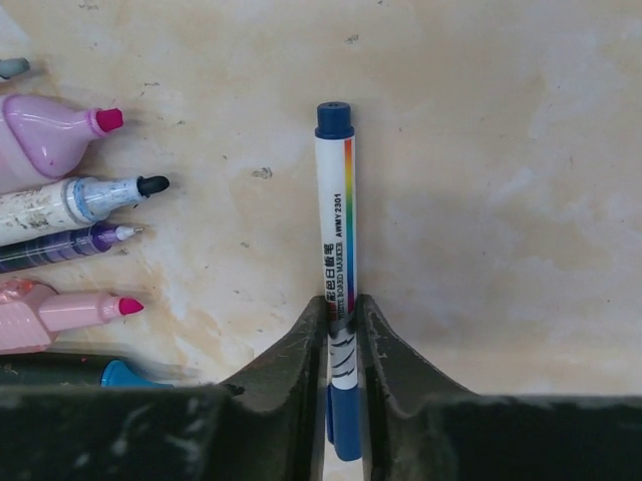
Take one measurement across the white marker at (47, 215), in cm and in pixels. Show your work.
Actual span ≈ 1.3 cm
Opposite edges: (41, 188), (52, 233)
Span in pixels = √((52 - 41)² + (233 - 188)²) = 46 px
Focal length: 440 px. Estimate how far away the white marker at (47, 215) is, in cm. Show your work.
Depth = focal length · actual span / span in pixels = 440 · 1.3 / 46 = 12.4 cm
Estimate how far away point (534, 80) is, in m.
0.113
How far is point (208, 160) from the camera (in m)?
0.125
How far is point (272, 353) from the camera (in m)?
0.093
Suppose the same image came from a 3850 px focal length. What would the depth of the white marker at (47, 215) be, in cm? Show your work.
Depth = focal length · actual span / span in pixels = 3850 · 1.3 / 46 = 108.8 cm
